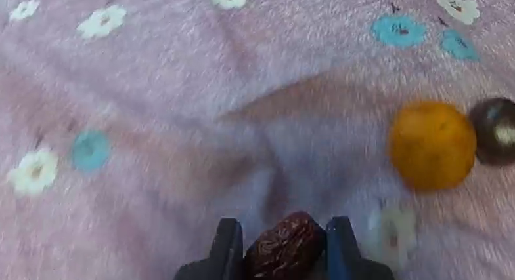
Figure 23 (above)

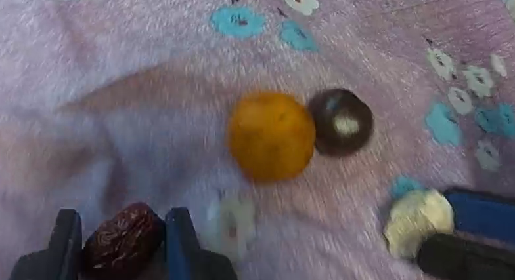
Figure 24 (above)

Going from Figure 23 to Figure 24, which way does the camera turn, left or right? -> Right.
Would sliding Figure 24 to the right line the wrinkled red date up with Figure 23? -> Yes.
